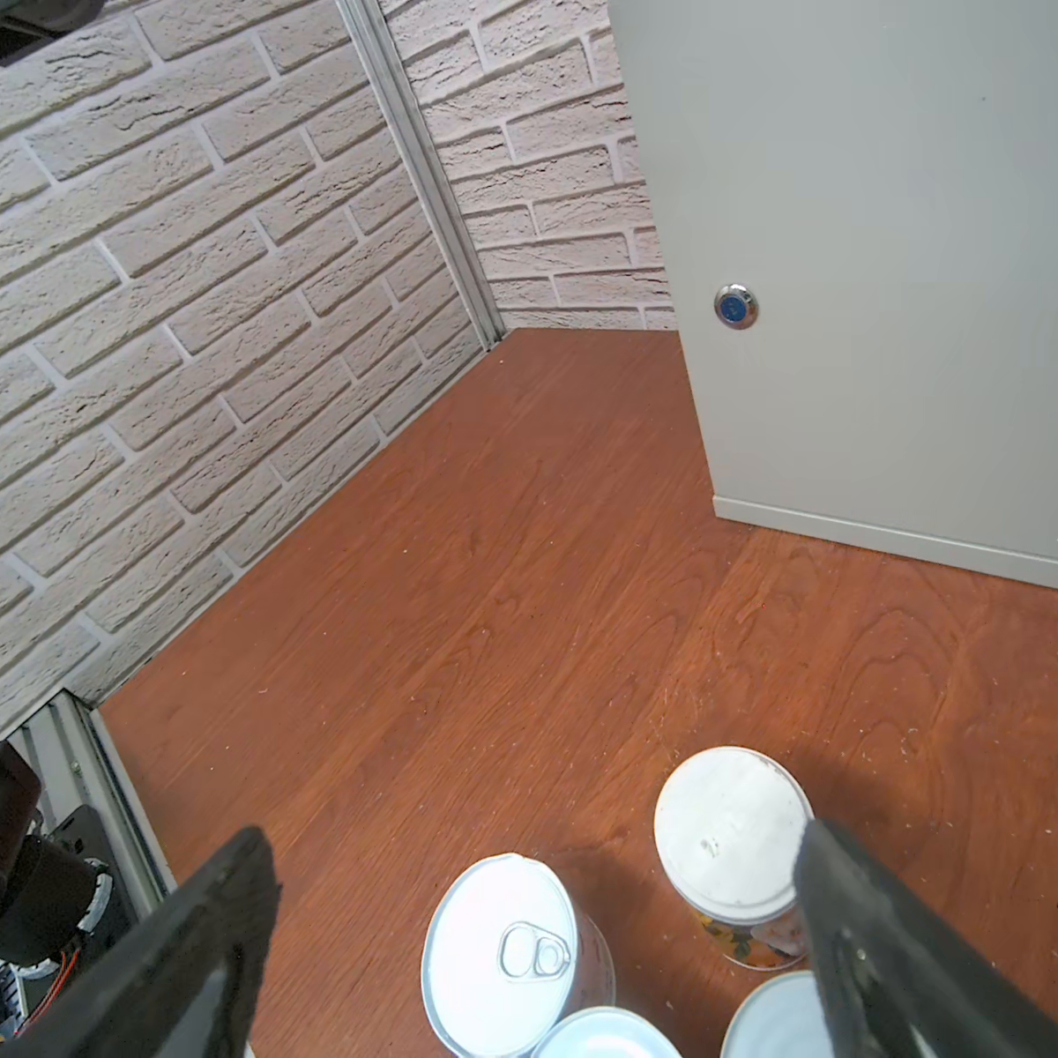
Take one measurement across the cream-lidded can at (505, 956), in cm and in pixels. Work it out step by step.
True span ≈ 7.7 cm
Edges: (424, 1006), (580, 911)
Span in the image = √((580 - 424)² + (1006 - 911)²) = 183 px
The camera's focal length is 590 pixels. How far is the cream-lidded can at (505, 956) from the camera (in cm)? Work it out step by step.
Depth = focal length × true span / span in the image = 590 × 7.7 / 183 = 24.8 cm
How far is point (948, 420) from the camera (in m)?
0.322
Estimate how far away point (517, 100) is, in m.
0.704
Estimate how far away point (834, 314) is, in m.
0.322
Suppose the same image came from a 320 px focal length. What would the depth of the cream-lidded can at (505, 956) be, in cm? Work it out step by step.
Depth = focal length × true span / span in the image = 320 × 7.7 / 183 = 13.5 cm
